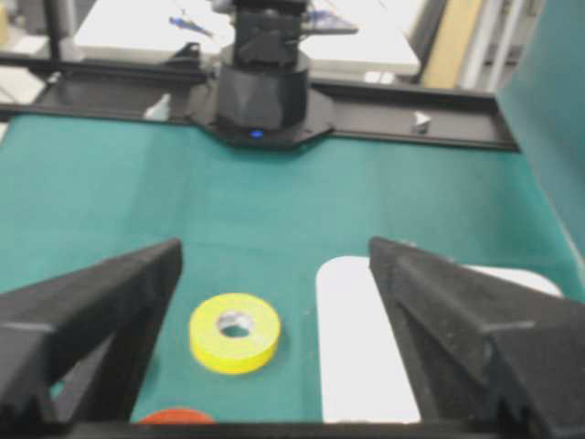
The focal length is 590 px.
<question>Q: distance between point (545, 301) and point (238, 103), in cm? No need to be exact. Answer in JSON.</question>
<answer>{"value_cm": 67}</answer>
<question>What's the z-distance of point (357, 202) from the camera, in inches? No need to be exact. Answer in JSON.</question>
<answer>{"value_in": 27}</answer>
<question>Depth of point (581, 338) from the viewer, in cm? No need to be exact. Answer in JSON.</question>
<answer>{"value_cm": 8}</answer>
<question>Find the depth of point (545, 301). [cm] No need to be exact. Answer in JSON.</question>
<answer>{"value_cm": 10}</answer>
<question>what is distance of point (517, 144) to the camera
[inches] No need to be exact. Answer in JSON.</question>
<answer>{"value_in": 33}</answer>
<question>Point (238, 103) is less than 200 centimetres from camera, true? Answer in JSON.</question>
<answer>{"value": true}</answer>
